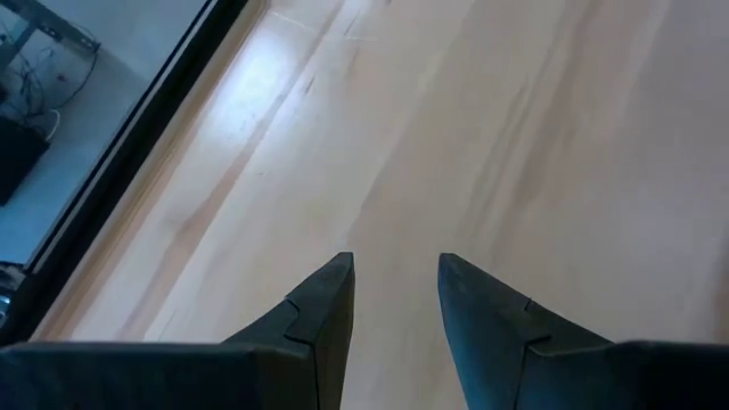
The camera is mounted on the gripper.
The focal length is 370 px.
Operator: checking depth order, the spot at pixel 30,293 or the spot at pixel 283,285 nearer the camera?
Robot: The spot at pixel 283,285
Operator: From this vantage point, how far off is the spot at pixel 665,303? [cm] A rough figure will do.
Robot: 13 cm
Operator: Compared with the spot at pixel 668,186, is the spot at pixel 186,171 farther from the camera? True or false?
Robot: True
